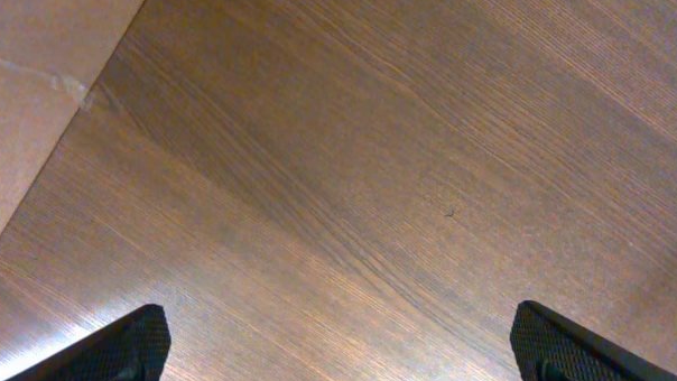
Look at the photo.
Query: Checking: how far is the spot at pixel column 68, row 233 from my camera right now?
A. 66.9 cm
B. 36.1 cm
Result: B
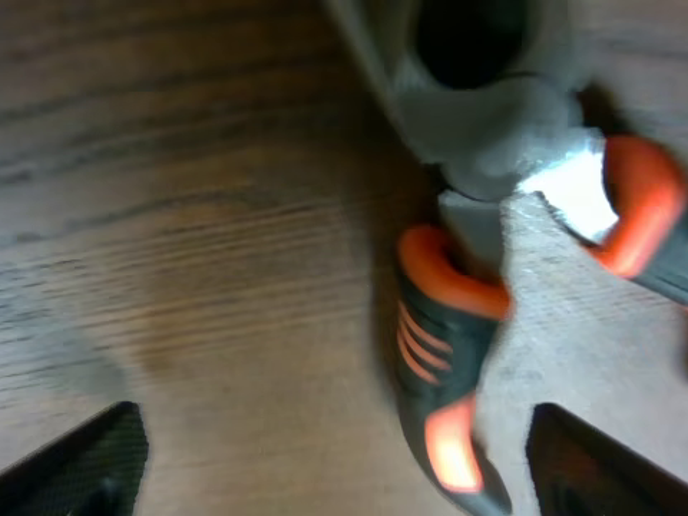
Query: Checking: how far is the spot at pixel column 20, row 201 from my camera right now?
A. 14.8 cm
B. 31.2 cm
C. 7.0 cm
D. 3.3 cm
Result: C
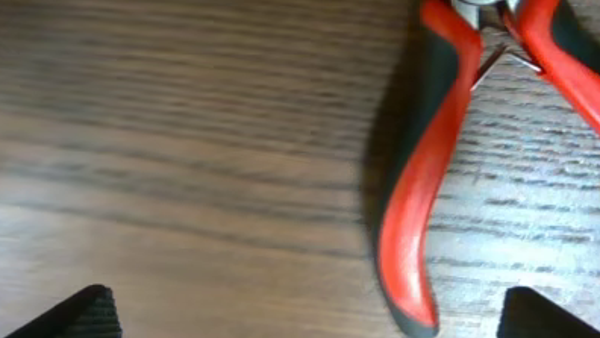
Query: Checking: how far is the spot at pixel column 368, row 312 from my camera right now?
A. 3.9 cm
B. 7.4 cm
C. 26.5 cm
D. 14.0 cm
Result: D
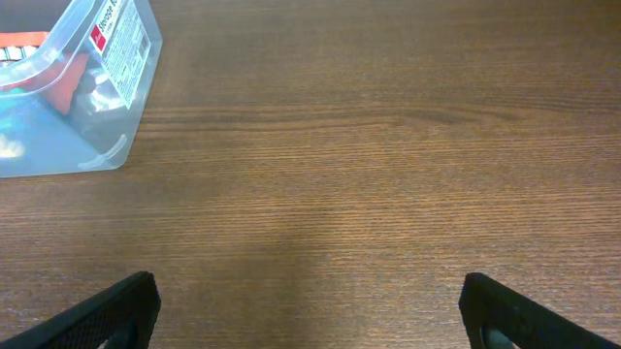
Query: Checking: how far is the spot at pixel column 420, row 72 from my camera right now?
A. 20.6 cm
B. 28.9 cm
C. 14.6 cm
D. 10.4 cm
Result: B
